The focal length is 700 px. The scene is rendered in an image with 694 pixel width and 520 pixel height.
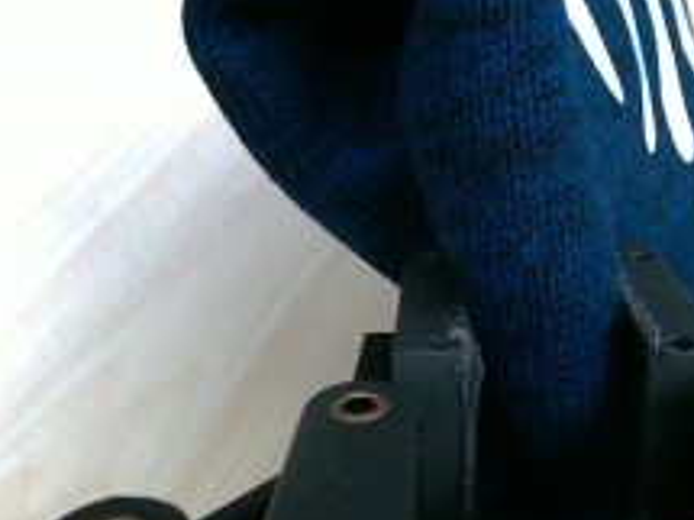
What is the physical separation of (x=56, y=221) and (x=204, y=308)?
0.055 m

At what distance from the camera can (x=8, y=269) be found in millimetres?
243

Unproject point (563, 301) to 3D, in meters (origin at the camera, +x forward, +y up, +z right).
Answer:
(0.078, -0.005, 0.025)

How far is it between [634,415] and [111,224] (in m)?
0.207

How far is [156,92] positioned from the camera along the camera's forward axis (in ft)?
0.859

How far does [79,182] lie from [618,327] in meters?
0.212

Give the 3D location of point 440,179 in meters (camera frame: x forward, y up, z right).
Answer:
(0.081, 0.009, 0.011)

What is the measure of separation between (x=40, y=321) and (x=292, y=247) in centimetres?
8.1

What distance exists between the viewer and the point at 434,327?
0.080 m

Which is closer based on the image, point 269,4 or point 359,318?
point 269,4

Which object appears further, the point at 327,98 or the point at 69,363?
the point at 69,363

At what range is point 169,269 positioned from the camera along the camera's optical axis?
0.248m

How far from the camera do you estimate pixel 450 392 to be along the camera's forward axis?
76 mm

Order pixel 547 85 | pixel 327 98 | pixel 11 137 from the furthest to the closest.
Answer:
pixel 11 137 → pixel 327 98 → pixel 547 85

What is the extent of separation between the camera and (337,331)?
247 millimetres

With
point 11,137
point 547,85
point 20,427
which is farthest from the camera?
point 11,137

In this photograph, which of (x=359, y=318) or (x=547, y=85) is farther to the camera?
(x=359, y=318)

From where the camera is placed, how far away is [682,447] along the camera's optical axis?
7.2 centimetres

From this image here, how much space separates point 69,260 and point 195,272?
39mm

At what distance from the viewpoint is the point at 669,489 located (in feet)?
0.244

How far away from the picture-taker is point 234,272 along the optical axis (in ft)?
0.817

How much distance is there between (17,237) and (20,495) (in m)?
0.080

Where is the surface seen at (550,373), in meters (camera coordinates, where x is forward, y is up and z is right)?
(0.080, -0.013, 0.024)
